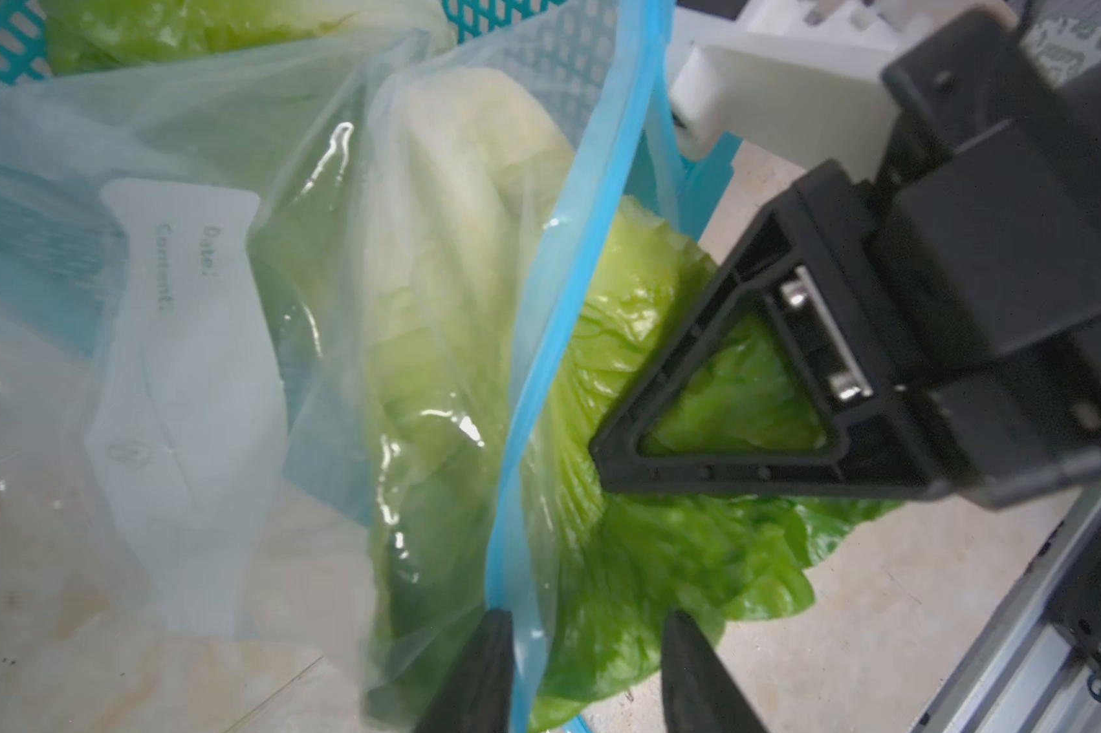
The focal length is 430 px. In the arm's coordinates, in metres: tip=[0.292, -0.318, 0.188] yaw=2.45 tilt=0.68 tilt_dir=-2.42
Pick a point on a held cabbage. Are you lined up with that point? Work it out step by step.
Held cabbage: at (638, 547)
Where the gripper would land if lowered vertically: (567, 601)
Offset right in the image ≈ 0.018 m
Offset up in the image ≈ 0.012 m
Image right, in the arm's axes = (cos(yaw), sin(yaw)) = (cos(2.45), sin(2.45)) = (-0.770, 0.638)
Image up, in the arm's axes = (-sin(yaw), cos(yaw)) = (-0.638, -0.770)
Move = offset right × image right + offset up × image up = 0.018 × (-0.770, 0.638) + 0.012 × (-0.638, -0.770) = (-0.022, 0.002) m
New position = tip + move = (0.292, -0.318) + (-0.022, 0.002) = (0.270, -0.316) m
Length of the move = √((-0.022)² + 0.002²) = 0.022 m
Lined up (within 0.02 m)? 0.022 ≥ 0.02, so no
